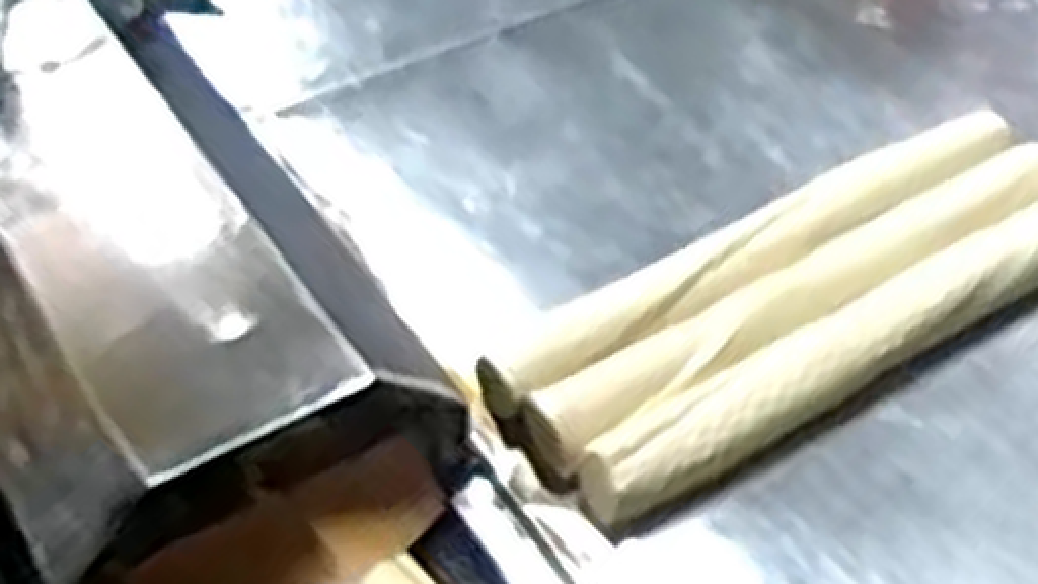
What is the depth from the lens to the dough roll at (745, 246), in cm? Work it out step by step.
Edge pixels: (480, 395), (999, 114)
Real span across the view ~ 35.1 cm
Span in pixels = sqrt((999 - 480)**2 + (395 - 114)**2) = 590 px
Focal length ~ 1620 px
Distance = focal length * real span / span in pixels = 1620 * 35.1 / 590 = 96.4 cm
